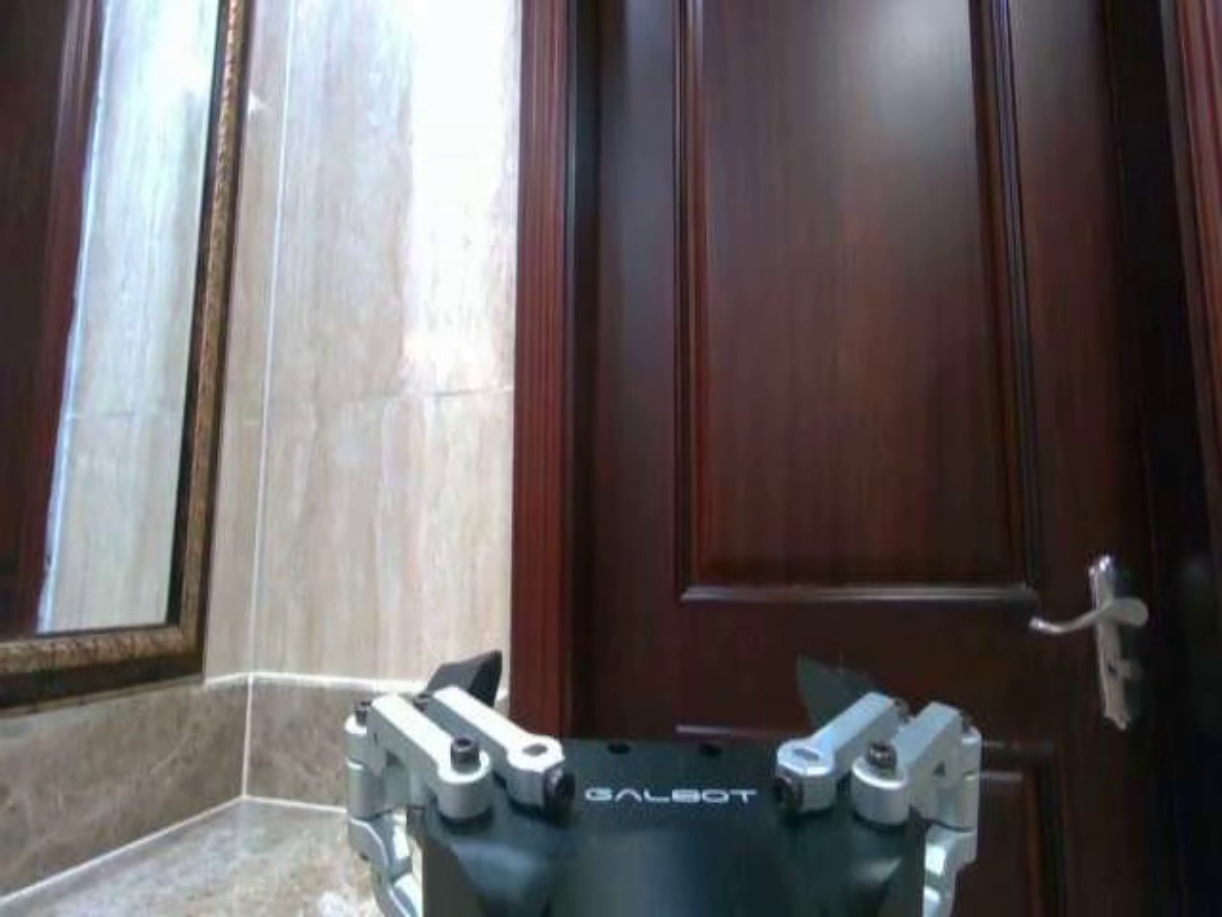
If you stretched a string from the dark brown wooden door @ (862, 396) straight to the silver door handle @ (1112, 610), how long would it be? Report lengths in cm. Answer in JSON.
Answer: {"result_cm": 33.5}
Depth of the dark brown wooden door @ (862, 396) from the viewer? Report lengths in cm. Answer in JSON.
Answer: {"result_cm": 83.4}
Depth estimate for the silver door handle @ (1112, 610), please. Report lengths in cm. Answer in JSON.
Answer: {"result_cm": 71.2}
